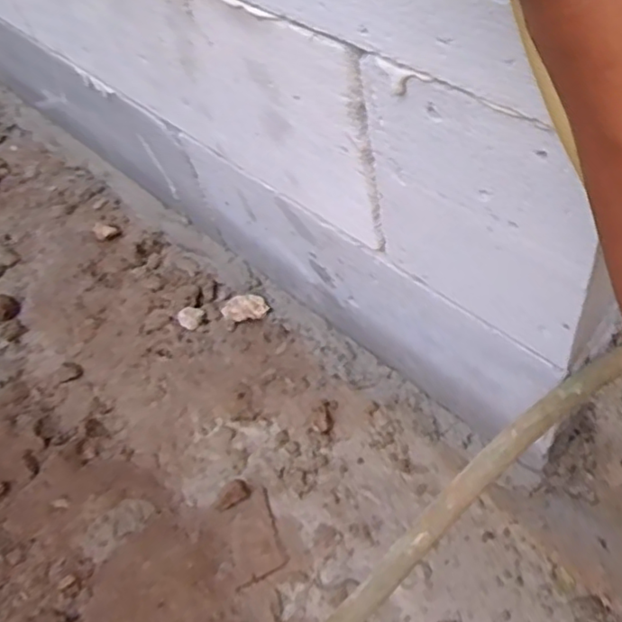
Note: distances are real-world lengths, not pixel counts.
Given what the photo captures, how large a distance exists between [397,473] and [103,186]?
2.067ft

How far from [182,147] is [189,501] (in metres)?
0.361

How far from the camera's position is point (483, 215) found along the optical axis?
1.187 feet

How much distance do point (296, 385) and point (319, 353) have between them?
0.041m

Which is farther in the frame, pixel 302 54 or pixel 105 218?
pixel 105 218

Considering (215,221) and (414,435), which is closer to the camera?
(414,435)

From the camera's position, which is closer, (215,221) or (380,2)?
(380,2)

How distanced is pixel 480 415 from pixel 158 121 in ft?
1.501

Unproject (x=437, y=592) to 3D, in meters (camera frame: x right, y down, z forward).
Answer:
(0.116, 0.241, 0.583)

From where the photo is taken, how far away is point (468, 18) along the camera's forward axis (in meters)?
0.272

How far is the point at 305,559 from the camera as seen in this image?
0.622m

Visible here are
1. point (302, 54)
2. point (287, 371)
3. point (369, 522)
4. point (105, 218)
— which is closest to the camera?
point (302, 54)

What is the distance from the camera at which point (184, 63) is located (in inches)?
21.00

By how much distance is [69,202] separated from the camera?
976 millimetres

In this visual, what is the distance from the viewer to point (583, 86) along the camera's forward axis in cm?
19.6

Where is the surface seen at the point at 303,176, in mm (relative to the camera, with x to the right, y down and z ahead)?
(-5, -115, 516)

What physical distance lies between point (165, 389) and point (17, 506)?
0.165 metres

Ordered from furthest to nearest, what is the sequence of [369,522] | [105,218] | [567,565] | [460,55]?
[105,218] → [369,522] → [567,565] → [460,55]

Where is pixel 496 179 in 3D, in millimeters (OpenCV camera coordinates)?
(105, -75, 334)

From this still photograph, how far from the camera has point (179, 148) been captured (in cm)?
69.2

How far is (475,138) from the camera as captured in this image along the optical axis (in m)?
0.322

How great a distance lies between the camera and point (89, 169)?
1.006 metres

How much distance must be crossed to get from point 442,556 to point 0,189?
848 millimetres
